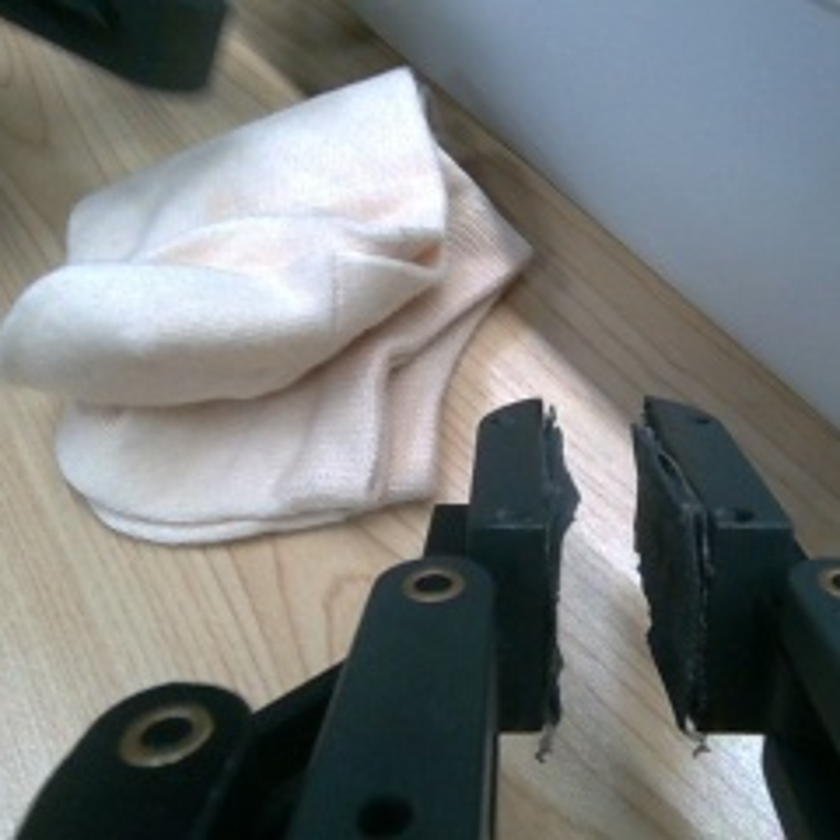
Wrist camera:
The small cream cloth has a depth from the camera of 0.131 metres.
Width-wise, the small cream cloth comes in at 0.103 metres.
